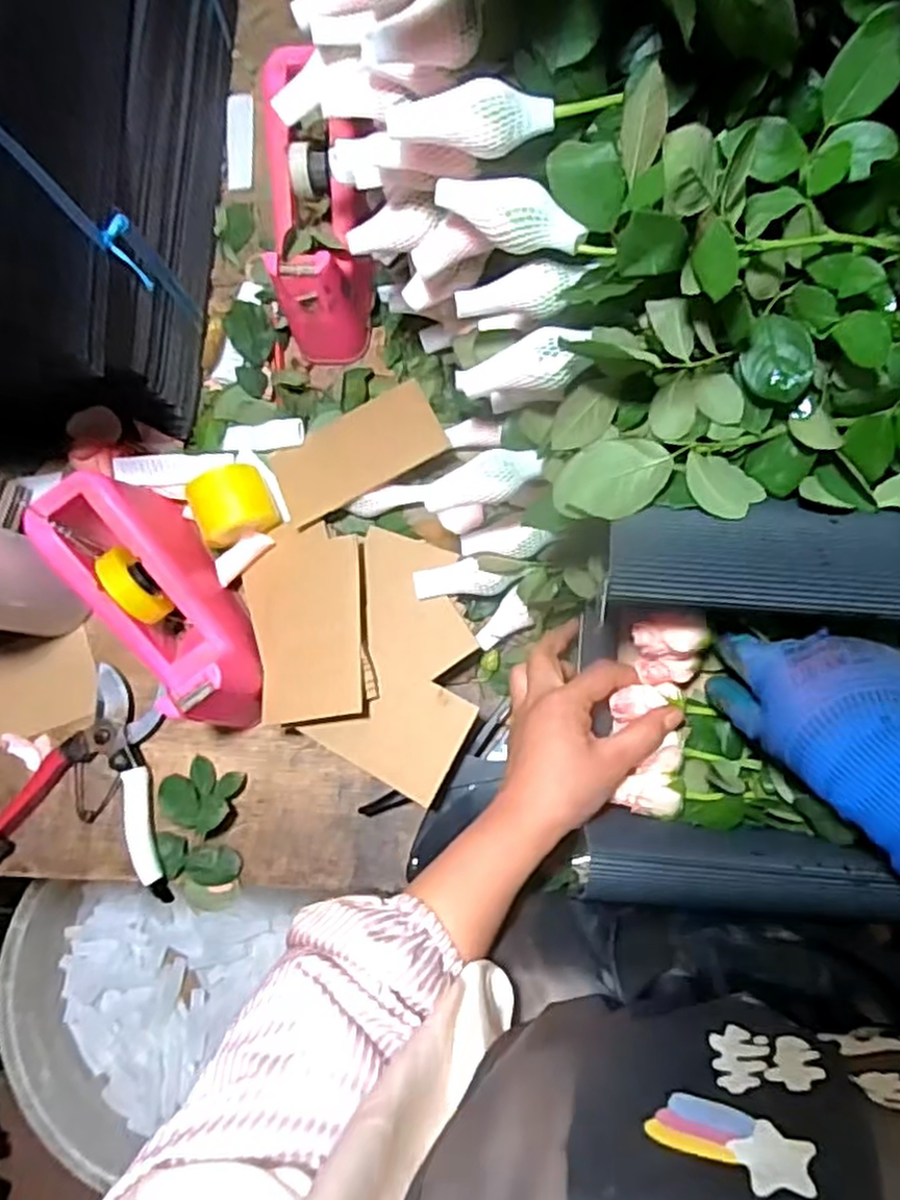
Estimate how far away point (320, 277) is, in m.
0.525
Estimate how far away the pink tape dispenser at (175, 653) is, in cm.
54.4
